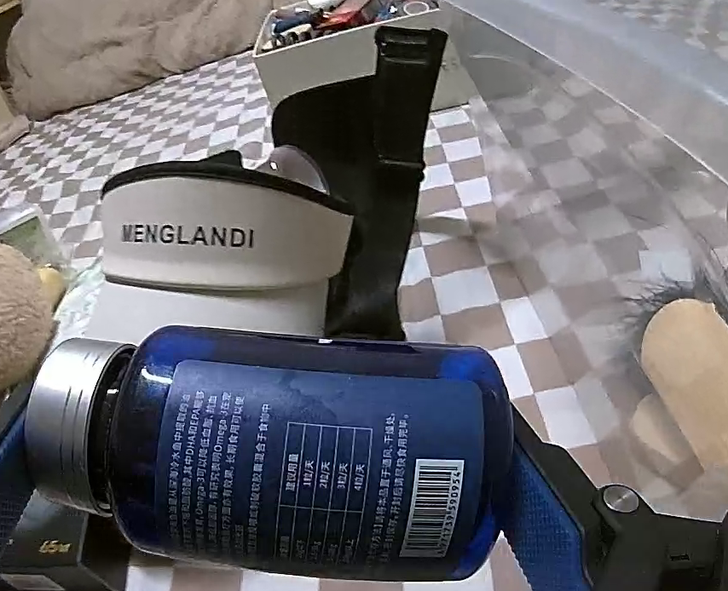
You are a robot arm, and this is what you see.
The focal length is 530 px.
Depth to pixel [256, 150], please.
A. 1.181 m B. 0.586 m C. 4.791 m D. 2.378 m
B. 0.586 m
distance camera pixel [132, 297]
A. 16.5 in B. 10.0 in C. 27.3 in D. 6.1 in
B. 10.0 in
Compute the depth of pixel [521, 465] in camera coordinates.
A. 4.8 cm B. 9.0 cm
B. 9.0 cm
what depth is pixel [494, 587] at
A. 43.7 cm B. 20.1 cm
B. 20.1 cm
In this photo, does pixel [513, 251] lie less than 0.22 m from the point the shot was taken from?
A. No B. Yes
A. No
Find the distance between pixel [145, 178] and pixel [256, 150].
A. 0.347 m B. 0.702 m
A. 0.347 m
